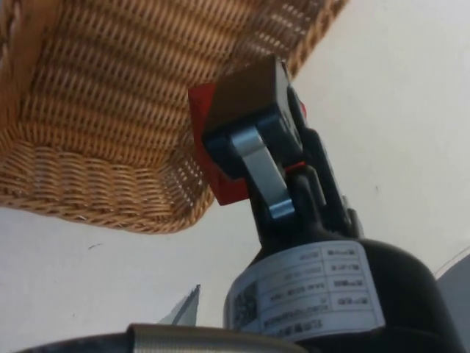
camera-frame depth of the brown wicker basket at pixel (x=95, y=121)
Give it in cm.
36.5 cm
